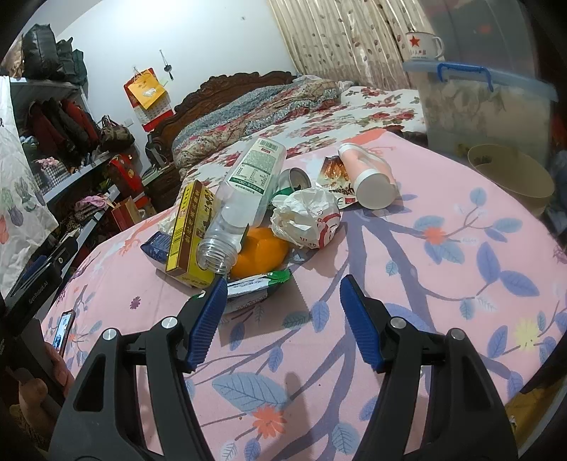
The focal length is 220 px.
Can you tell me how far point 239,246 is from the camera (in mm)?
213

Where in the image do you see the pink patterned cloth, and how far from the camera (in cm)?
(442, 283), 15.2 cm

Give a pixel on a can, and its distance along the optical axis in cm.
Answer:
(294,179), 30.2 cm

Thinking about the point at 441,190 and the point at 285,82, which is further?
the point at 285,82

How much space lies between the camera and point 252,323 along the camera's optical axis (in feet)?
0.629

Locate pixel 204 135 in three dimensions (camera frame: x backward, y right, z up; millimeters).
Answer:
(-1455, -586, 691)

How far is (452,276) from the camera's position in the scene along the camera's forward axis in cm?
15.1

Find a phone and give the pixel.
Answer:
(64,329)

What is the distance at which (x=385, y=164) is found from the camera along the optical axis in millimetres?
278

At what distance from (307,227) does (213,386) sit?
168 millimetres

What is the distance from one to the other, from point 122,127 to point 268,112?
1586mm

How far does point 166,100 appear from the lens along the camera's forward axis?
1.786 metres

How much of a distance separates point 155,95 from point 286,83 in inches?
56.91

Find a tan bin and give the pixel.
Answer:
(510, 173)

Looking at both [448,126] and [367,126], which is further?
[367,126]

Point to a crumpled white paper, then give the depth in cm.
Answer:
[307,216], 19.6 cm

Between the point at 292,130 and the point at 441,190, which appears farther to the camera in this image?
the point at 292,130

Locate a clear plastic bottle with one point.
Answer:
[244, 202]

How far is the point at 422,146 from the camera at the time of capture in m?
0.577

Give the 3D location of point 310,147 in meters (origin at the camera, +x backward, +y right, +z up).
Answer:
(-0.762, 0.102, 0.296)

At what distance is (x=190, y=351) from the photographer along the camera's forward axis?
6.2 centimetres

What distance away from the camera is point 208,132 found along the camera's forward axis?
1.572 meters

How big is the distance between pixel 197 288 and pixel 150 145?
7.527 ft
